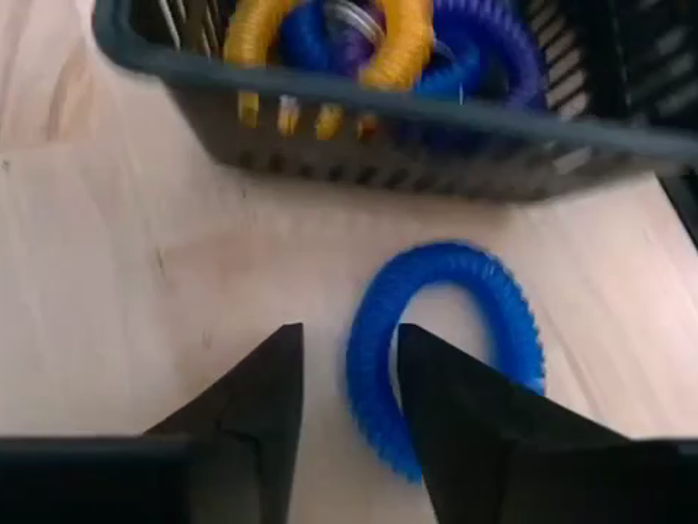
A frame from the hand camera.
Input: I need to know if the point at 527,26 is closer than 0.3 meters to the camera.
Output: Yes.
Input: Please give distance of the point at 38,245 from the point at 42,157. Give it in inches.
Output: 0.8 inches.
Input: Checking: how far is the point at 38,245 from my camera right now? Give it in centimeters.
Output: 9.3 centimeters.
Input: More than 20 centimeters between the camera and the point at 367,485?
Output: No.
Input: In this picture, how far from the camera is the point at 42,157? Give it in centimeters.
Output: 9.8 centimeters.
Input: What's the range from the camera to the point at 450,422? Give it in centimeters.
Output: 7.7 centimeters.
